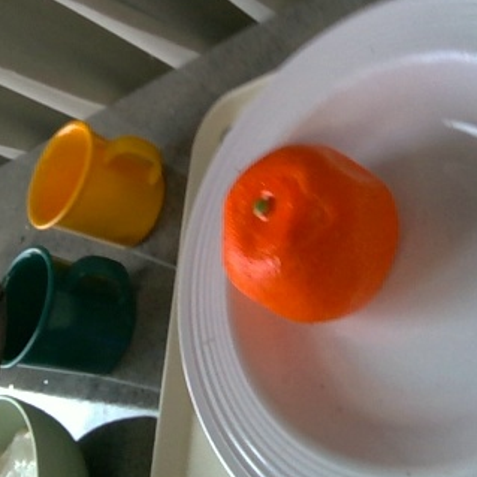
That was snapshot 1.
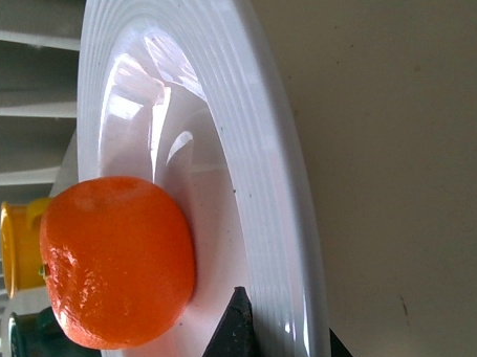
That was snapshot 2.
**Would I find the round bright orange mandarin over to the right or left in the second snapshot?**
Left.

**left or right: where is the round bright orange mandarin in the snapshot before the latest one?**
Right.

